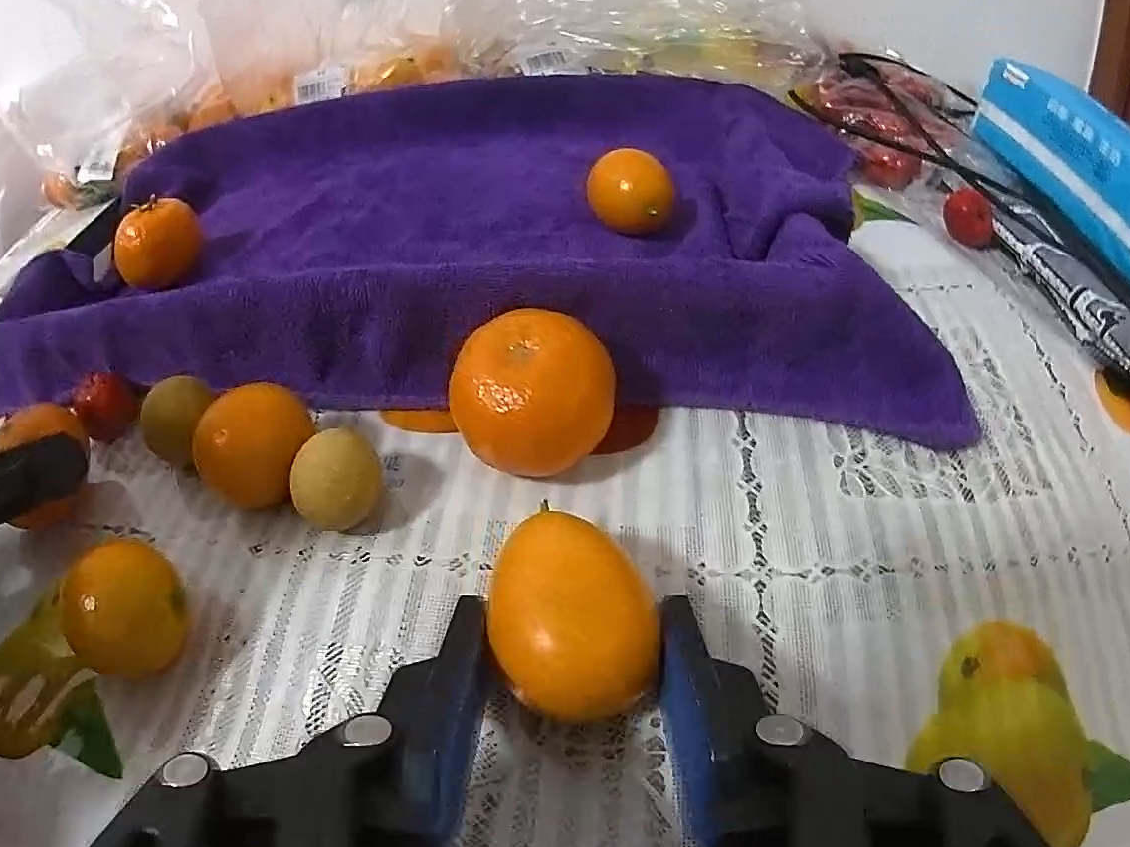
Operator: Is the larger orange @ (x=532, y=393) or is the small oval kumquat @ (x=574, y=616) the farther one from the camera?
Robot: That's the larger orange.
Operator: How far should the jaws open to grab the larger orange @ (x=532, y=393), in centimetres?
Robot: I'd say 4.0 centimetres.
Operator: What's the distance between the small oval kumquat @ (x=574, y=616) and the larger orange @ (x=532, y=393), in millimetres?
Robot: It's about 54 millimetres.
